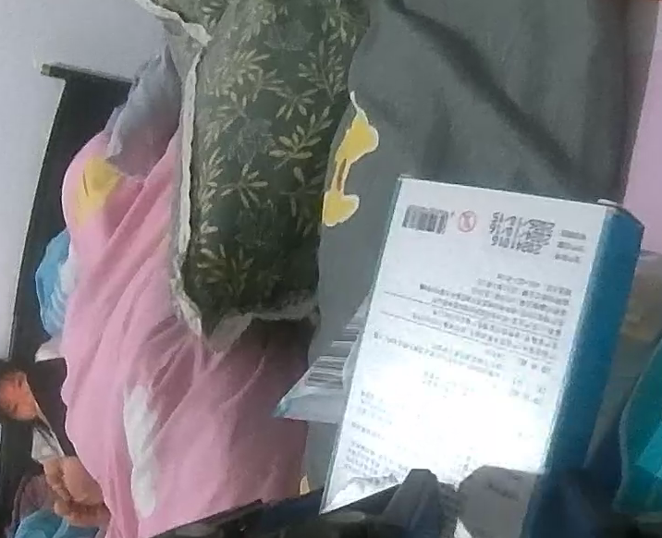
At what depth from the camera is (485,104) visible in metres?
0.292

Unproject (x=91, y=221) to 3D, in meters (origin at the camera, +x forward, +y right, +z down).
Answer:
(1.006, -0.367, -0.076)

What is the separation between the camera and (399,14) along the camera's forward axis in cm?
33.8

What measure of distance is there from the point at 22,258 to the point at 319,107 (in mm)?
2147

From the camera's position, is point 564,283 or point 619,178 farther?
point 619,178

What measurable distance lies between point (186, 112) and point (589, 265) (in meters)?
0.522

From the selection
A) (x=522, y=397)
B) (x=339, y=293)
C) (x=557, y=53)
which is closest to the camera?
(x=522, y=397)

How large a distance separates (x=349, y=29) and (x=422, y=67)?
0.248 meters

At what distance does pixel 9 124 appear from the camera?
90.06 inches

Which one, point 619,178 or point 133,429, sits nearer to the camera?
point 619,178

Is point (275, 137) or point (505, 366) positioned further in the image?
point (275, 137)

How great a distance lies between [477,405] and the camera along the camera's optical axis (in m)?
0.138

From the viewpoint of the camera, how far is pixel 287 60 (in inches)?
21.06

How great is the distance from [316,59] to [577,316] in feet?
1.451

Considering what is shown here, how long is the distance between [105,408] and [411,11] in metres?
0.449

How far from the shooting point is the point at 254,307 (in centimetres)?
48.0

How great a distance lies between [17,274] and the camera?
2.339 metres

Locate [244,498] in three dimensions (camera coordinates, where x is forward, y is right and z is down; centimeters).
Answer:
(44.2, -6.2, 15.0)

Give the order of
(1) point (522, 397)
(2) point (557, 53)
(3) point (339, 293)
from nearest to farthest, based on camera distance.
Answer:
(1) point (522, 397), (2) point (557, 53), (3) point (339, 293)

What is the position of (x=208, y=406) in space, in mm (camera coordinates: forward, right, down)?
(488, -90, 96)

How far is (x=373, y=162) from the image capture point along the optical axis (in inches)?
12.94

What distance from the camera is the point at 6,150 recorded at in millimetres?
2291

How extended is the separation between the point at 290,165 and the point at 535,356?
38.0 cm
